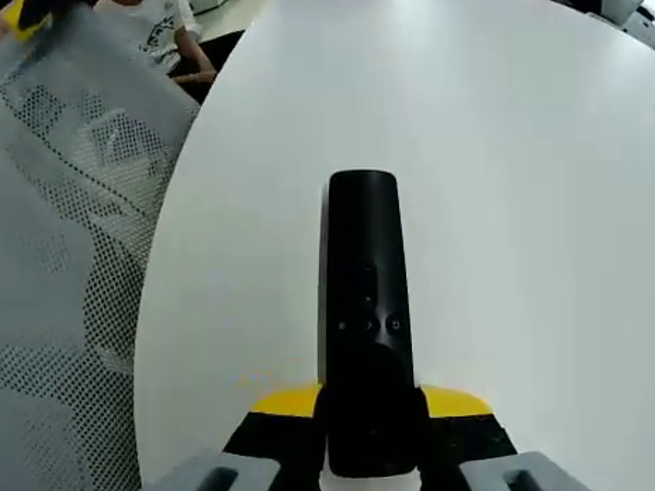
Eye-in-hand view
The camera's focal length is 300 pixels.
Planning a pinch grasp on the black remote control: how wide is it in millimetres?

37

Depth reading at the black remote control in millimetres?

110

